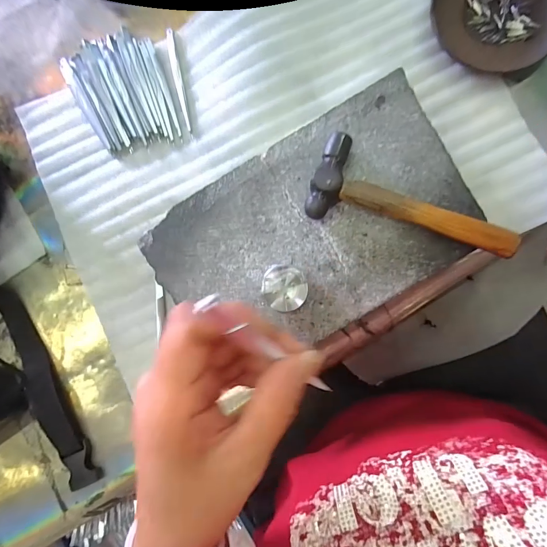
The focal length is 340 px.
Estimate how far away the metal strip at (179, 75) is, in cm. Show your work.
Edge pixels: (168, 29), (188, 132)
Real size across the view: about 10.2 cm
Size in the image = sqrt((188 - 168)^2 + (132 - 29)^2) = 105 px
Distance from the camera = focal length * real size / size in the image = 340 * 10.2 / 105 = 33.0 cm
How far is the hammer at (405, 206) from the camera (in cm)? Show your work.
Edge pixels: (308, 193), (520, 236)
Real size across the view: about 15.9 cm
Size in the image = sqrt((520 - 308)^2 + (236 - 193)^2) = 216 px
Distance from the camera = focal length * real size / size in the image = 340 * 15.9 / 216 = 25.0 cm
